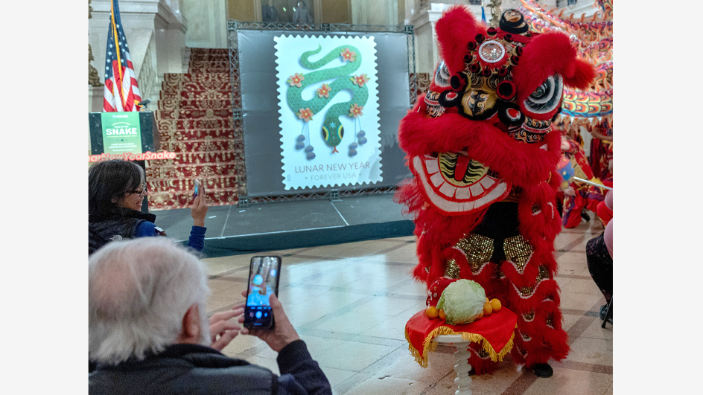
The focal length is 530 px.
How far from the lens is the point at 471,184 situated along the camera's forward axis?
2.31 meters

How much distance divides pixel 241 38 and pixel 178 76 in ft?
7.90

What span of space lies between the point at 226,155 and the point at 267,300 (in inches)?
298

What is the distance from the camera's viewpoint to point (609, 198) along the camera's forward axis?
2.96 m

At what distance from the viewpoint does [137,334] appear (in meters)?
0.95

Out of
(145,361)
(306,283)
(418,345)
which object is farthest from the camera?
(306,283)

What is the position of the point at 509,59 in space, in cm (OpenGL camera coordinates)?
(68, 60, -226)

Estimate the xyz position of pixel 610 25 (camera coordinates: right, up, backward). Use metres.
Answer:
(2.70, 1.80, -5.50)

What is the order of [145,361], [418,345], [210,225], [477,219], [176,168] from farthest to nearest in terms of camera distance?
[176,168]
[210,225]
[477,219]
[418,345]
[145,361]

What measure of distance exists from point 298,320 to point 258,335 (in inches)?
91.5

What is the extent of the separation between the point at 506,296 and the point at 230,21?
21.3 ft

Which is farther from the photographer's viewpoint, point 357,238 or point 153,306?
point 357,238

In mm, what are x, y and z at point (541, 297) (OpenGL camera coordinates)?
(862, -454, -2396)

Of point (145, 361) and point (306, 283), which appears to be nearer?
point (145, 361)

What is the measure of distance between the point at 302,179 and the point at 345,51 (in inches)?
81.2

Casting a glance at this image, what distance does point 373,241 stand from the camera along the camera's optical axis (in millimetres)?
5980

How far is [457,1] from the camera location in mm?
9727

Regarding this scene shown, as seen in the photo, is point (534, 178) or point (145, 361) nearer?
point (145, 361)

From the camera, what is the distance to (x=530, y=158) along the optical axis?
2.19 metres

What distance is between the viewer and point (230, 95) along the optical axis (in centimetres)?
956

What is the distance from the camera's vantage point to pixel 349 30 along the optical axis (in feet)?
26.5

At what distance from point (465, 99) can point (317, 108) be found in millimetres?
5839

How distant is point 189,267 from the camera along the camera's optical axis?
1.01 meters
